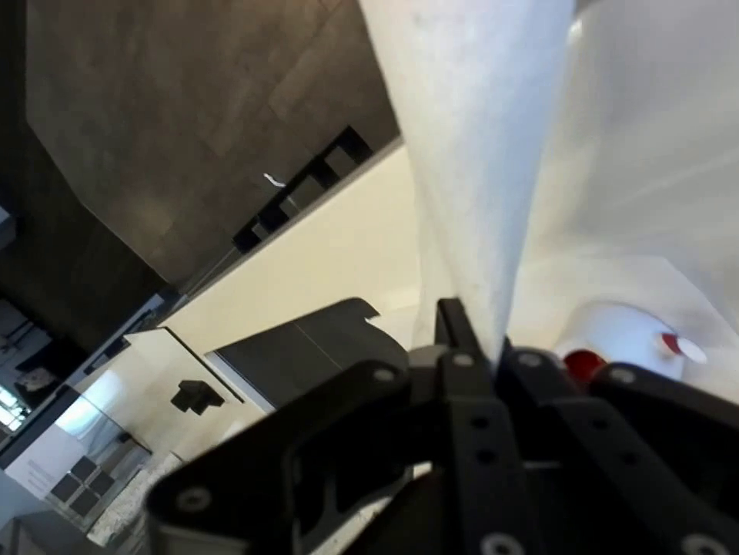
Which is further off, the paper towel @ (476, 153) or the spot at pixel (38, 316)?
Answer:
the spot at pixel (38, 316)
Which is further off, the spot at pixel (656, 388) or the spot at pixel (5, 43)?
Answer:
the spot at pixel (5, 43)
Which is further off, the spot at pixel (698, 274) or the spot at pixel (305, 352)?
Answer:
the spot at pixel (305, 352)
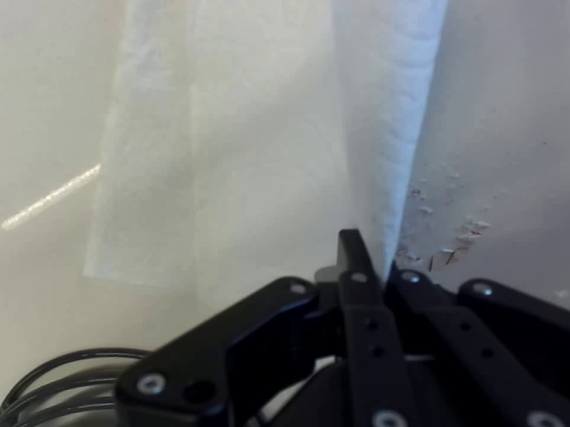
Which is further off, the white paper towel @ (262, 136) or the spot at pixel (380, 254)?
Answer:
the white paper towel @ (262, 136)
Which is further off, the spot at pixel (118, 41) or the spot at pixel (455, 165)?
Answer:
the spot at pixel (455, 165)
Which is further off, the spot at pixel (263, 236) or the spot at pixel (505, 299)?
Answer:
the spot at pixel (263, 236)
